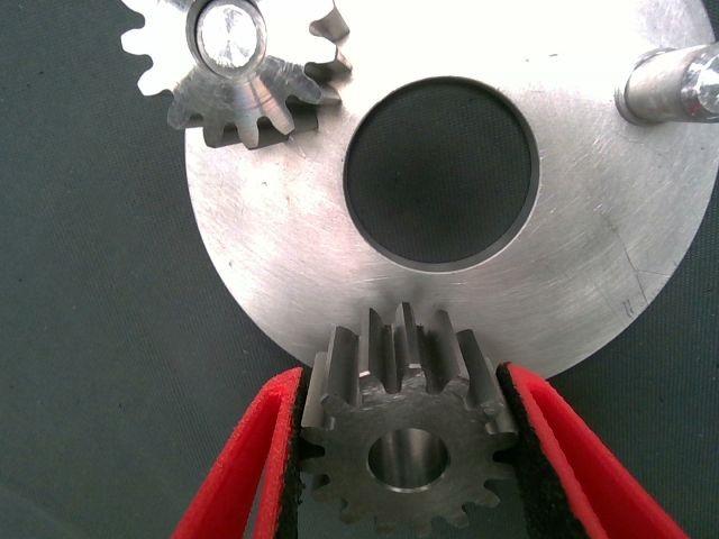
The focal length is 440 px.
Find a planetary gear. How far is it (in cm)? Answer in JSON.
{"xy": [245, 66], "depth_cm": 8.5}
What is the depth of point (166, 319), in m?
0.141
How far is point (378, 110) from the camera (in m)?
0.113
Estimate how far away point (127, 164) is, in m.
0.125
